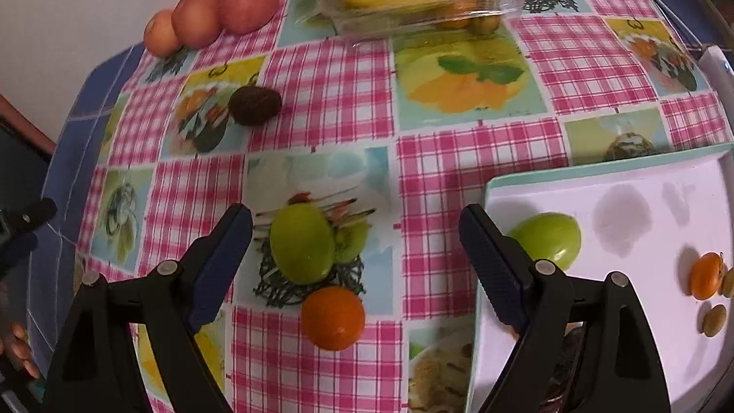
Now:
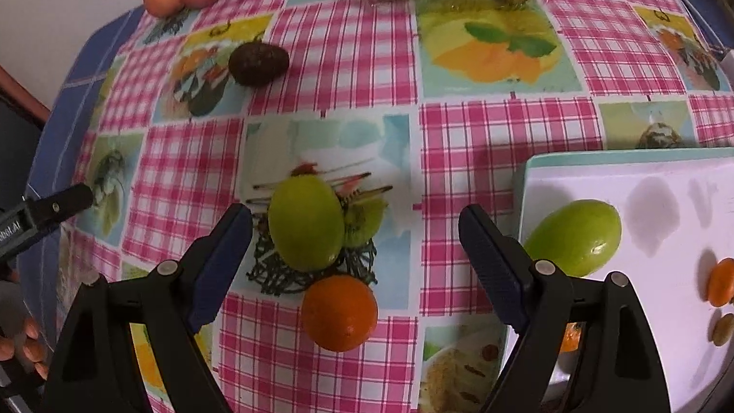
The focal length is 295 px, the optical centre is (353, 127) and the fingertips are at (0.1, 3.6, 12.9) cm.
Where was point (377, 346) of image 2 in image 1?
[368, 348]
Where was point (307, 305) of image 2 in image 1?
[306, 313]
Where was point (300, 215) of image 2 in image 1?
[297, 237]
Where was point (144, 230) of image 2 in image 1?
[158, 256]
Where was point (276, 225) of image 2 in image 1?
[276, 247]
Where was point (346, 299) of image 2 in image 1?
[338, 306]
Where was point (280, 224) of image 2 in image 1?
[279, 246]
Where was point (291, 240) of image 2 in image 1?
[289, 258]
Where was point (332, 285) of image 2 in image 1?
[326, 295]
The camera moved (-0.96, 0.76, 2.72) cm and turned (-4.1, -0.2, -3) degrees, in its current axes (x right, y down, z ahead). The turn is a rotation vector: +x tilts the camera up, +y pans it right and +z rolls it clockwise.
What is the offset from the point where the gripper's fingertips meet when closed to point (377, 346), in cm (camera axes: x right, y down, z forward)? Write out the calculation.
Same point in image 1: (368, 348)
Lens distortion: too large to triangulate
Depth by eye ≈ 12.4 cm
Right of the camera ≈ 1.2 cm
Down from the camera ≈ 11.6 cm
From the fingertips = (right, down, depth) − fingertips = (1.2, 11.6, 12.4) − (0.1, 3.6, 12.9) = (1.1, 8.0, -0.5) cm
Between the fingers? no
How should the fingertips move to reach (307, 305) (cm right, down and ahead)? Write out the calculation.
Same point in image 1: (306, 313)
Lens distortion: too large to triangulate
Depth by eye ≈ 11.5 cm
Right of the camera ≈ -2.1 cm
Down from the camera ≈ 8.1 cm
From the fingertips = (right, down, depth) − fingertips = (-2.1, 8.1, 11.5) − (0.1, 3.6, 12.9) = (-2.2, 4.5, -1.4) cm
Between the fingers? no
